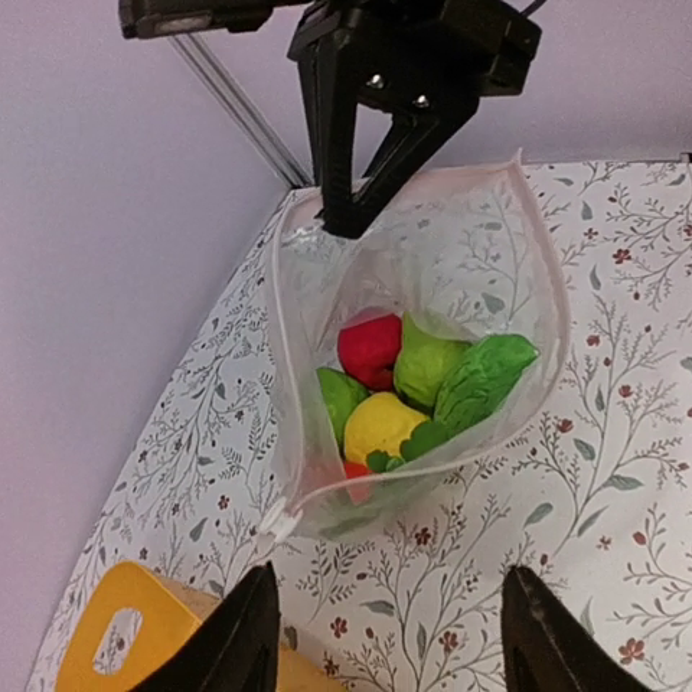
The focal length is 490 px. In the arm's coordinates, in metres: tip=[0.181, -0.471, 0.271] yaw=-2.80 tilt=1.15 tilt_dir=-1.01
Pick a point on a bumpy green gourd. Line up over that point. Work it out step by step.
Bumpy green gourd: pixel (426, 361)
Where the gripper would land: (561, 629)
Gap right in the image ≈ -0.061 m
Gap up in the image ≈ 0.197 m
Image right, in the arm's axes = (cos(yaw), sin(yaw)) = (cos(-2.80), sin(-2.80)) = (-0.942, -0.335)
Image up, in the arm's axes = (-sin(yaw), cos(yaw)) = (0.335, -0.942)
Move = gap right × image right + gap up × image up = -0.061 × (-0.942, -0.335) + 0.197 × (0.335, -0.942) = (0.123, -0.165) m
Target = tip + move = (0.181, -0.471) + (0.123, -0.165) = (0.304, -0.636) m
Length of the move = √(0.123² + (-0.165)²) = 0.206 m
Lined up before moving (within 0.02 m)? 0.206 ≥ 0.02, so no
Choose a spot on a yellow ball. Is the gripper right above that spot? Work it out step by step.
Yellow ball: pixel (381, 424)
Where the gripper would land: (561, 629)
Gap right in the image ≈ -0.104 m
Gap up in the image ≈ 0.158 m
Image right, in the arm's axes = (cos(yaw), sin(yaw)) = (cos(-2.80), sin(-2.80)) = (-0.942, -0.335)
Image up, in the arm's axes = (-sin(yaw), cos(yaw)) = (0.335, -0.942)
Move = gap right × image right + gap up × image up = -0.104 × (-0.942, -0.335) + 0.158 × (0.335, -0.942) = (0.151, -0.114) m
Target = tip + move = (0.181, -0.471) + (0.151, -0.114) = (0.332, -0.585) m
Length of the move = √(0.151² + (-0.114)²) = 0.189 m
Lined up (within 0.02 m)? 0.189 ≥ 0.02, so no
